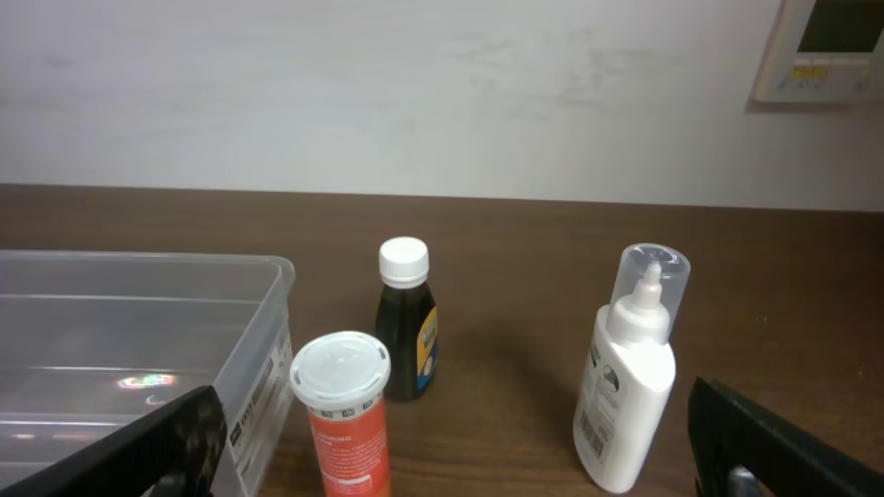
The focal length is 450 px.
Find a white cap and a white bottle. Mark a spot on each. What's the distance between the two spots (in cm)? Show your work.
White cap: at (404, 256), depth ≈ 26.5 cm
White bottle: at (630, 363), depth ≈ 21.0 cm
Offset in the image plane ≈ 12.1 cm
Depth offset = 26.5 - 21.0 = 5.5 cm
Straight-line distance = √(offset in the image plane² + depth offset²) = √(12.1² + 5.5²) = 13.3 cm
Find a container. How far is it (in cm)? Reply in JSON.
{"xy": [133, 326], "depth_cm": 31.3}
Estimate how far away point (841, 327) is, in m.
0.384
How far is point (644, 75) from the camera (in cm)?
53.2
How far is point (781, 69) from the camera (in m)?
0.503
